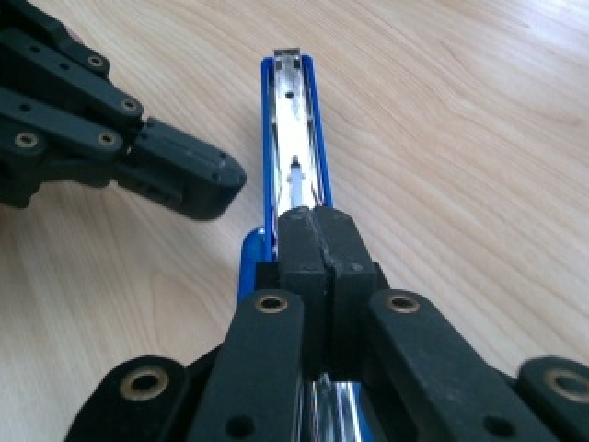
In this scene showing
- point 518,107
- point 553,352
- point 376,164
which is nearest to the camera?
point 553,352

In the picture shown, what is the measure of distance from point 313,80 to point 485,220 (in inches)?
3.99

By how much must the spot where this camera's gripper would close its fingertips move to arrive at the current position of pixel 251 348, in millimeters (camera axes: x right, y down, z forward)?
(-11, 12, -55)

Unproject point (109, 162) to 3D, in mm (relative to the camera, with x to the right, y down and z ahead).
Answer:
(-60, -19, 128)

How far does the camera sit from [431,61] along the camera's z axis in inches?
9.88

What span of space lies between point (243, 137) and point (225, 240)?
6.6 centimetres

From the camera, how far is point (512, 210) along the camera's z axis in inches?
7.32

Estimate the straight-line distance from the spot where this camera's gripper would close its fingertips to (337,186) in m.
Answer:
0.088

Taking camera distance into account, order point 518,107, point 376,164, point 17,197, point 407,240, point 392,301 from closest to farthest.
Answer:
point 392,301
point 17,197
point 407,240
point 376,164
point 518,107

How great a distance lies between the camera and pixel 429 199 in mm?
191

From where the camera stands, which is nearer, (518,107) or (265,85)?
(265,85)

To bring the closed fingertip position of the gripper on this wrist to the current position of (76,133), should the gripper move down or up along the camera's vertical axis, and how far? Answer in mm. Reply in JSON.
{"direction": "up", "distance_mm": 34}

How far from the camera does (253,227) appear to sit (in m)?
0.183

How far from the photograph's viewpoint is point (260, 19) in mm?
284

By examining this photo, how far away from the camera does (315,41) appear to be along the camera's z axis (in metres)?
0.267

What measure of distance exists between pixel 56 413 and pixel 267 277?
0.113 metres

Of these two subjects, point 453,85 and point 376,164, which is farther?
point 453,85

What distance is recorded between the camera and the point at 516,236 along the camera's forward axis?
178mm

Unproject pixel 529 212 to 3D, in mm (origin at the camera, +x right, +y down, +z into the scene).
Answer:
(107, -4, 185)

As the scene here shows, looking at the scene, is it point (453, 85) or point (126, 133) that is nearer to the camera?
point (126, 133)

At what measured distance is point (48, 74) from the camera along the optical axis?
13.0cm

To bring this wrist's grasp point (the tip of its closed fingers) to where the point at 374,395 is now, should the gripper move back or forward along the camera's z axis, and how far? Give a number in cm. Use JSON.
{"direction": "back", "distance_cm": 4.1}

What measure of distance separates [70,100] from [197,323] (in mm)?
94

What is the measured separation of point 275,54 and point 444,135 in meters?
0.098

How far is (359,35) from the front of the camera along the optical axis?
0.269 meters

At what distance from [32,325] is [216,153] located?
4.09 inches

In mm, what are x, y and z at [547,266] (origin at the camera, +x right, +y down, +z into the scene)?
(106, 19, 170)
